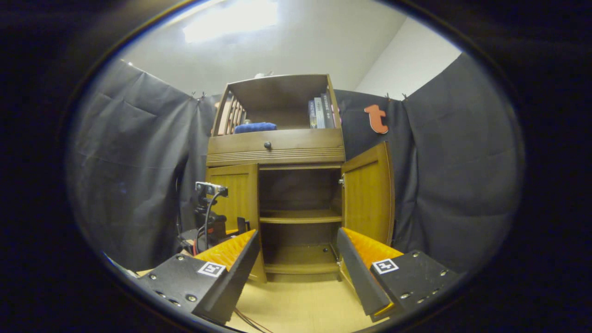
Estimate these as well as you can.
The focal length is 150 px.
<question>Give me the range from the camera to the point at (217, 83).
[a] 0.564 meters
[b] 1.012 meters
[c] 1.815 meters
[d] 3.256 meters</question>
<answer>[c] 1.815 meters</answer>
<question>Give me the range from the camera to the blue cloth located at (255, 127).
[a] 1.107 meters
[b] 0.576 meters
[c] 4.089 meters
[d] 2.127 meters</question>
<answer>[b] 0.576 meters</answer>
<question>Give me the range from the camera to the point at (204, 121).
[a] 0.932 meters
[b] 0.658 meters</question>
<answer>[a] 0.932 meters</answer>
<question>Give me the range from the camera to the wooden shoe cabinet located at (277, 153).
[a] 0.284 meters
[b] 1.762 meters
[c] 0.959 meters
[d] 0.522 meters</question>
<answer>[d] 0.522 meters</answer>
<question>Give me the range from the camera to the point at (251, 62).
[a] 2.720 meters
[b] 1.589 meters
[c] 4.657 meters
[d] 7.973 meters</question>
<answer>[b] 1.589 meters</answer>
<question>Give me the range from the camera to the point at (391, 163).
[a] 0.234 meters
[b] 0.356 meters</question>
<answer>[a] 0.234 meters</answer>
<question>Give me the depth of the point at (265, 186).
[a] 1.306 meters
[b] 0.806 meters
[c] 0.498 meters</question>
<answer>[b] 0.806 meters</answer>
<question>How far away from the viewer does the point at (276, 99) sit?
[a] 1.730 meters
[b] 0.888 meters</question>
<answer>[b] 0.888 meters</answer>
